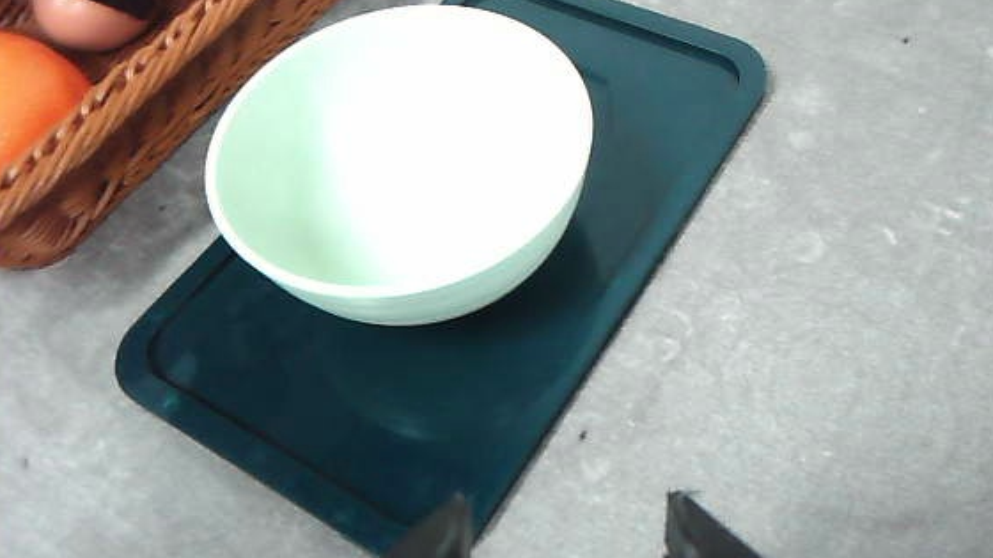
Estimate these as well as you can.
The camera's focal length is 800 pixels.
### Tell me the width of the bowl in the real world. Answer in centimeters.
Around 12.7 centimeters.

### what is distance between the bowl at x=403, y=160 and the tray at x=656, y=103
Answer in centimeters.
Around 11.4 centimeters.

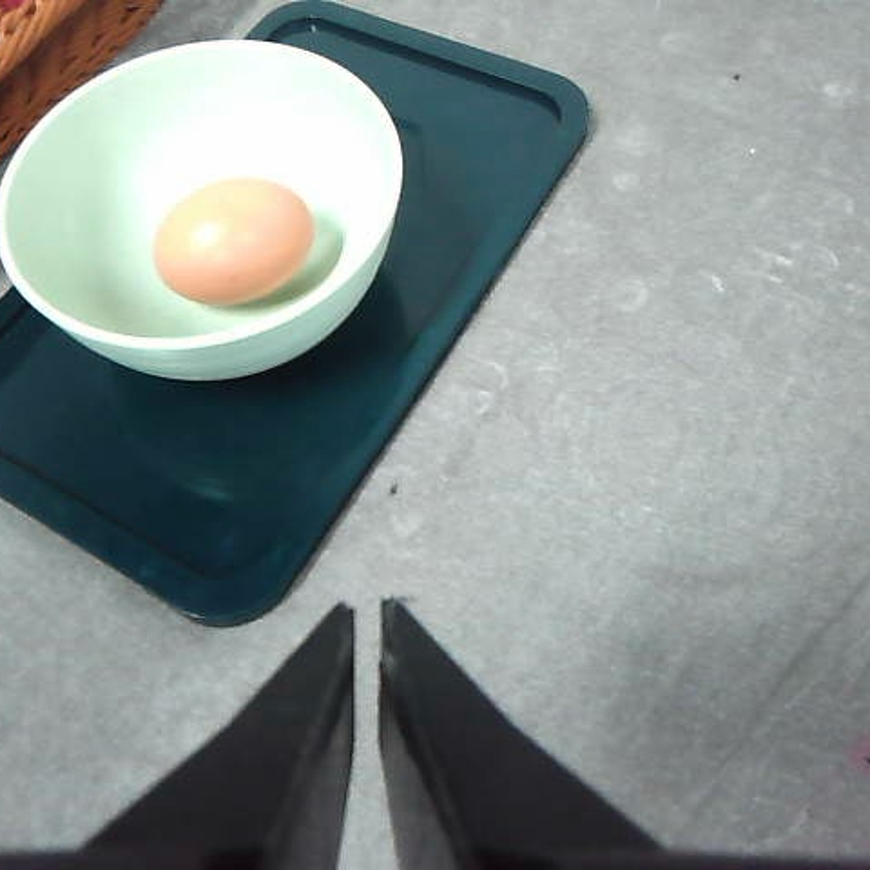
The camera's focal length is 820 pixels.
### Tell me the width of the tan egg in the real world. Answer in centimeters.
Around 5.6 centimeters.

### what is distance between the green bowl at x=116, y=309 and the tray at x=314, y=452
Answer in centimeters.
Around 8.9 centimeters.

